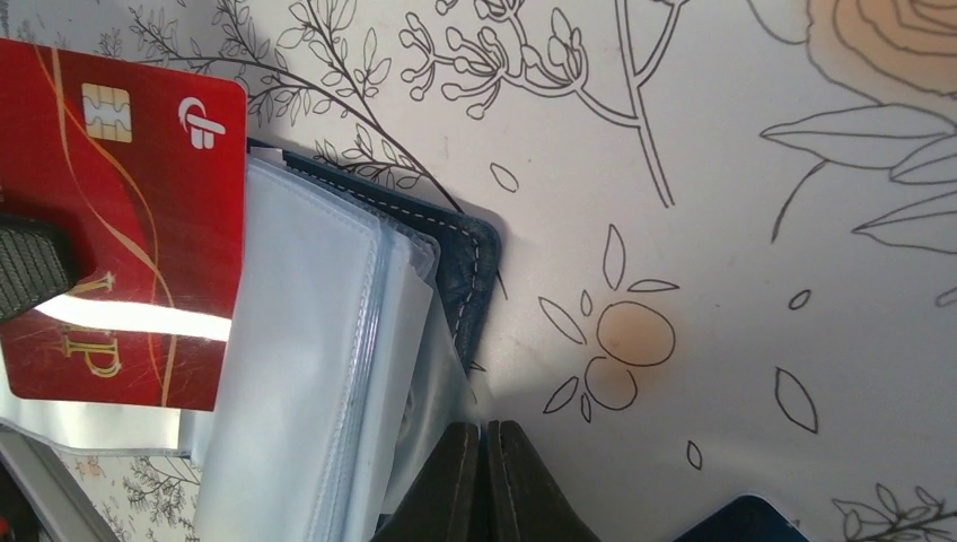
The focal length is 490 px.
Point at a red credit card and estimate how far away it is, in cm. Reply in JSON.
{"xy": [124, 132], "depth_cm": 10.4}
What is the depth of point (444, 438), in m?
0.084
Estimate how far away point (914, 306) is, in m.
0.061
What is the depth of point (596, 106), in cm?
7.7
